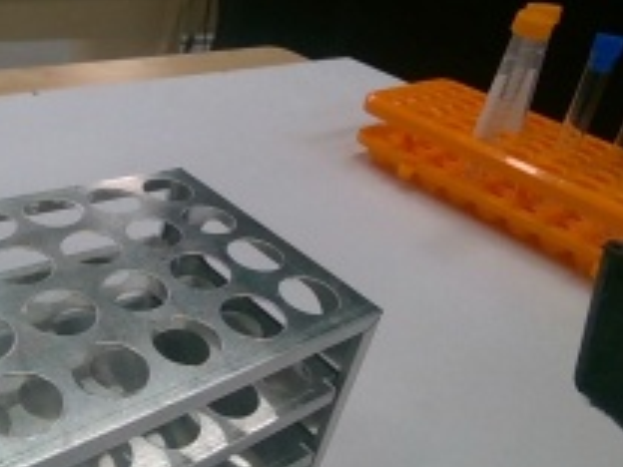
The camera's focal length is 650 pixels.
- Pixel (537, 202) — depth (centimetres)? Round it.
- Estimated at 45 centimetres.
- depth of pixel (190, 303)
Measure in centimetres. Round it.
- Pixel (190, 303) sits about 18 centimetres away.
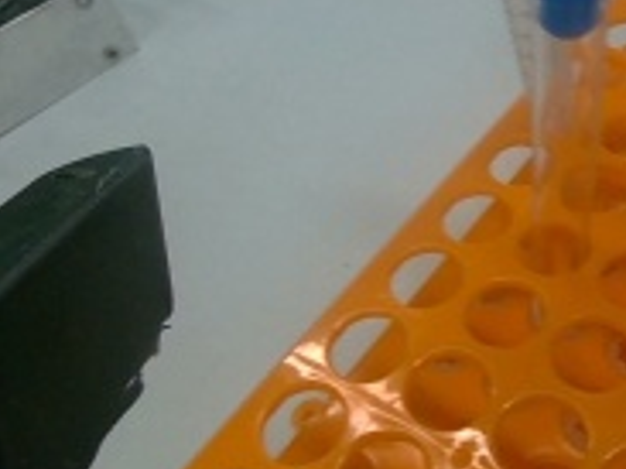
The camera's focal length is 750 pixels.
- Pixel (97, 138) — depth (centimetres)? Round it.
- Estimated at 36 centimetres.
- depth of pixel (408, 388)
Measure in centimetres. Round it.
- Pixel (408, 388) sits about 16 centimetres away.
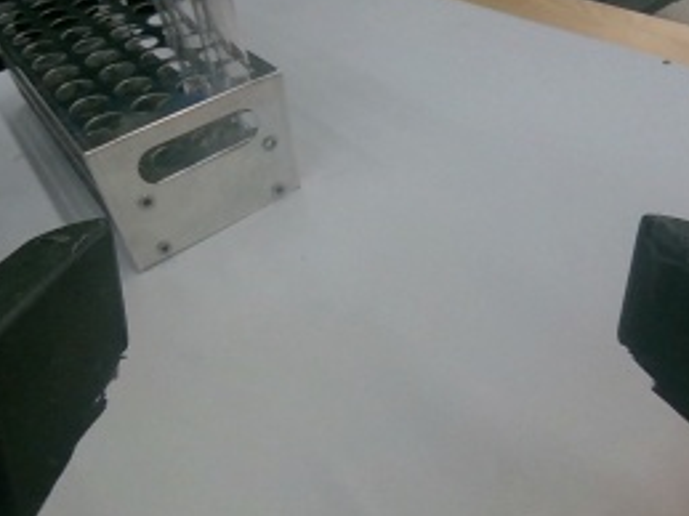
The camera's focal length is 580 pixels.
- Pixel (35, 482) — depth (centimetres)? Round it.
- Estimated at 7 centimetres.
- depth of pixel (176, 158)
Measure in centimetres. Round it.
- Pixel (176, 158) sits about 28 centimetres away.
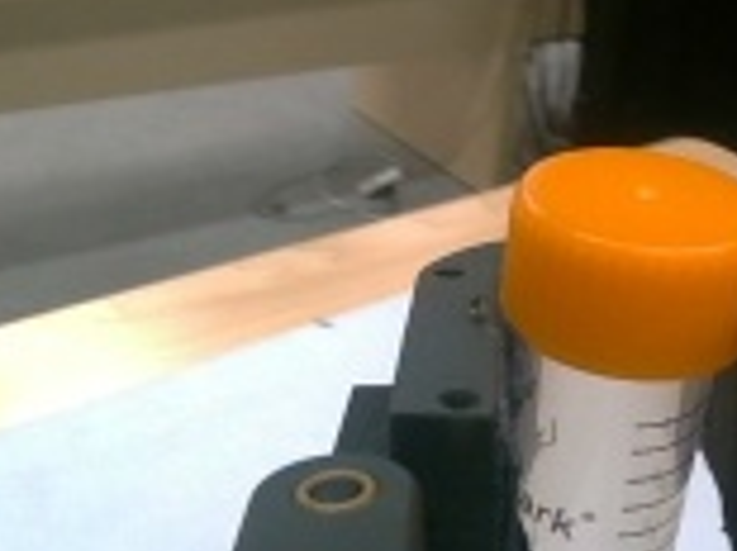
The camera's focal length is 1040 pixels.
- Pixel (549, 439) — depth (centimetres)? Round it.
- Estimated at 9 centimetres.
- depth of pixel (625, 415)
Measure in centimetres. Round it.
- Pixel (625, 415) sits about 9 centimetres away.
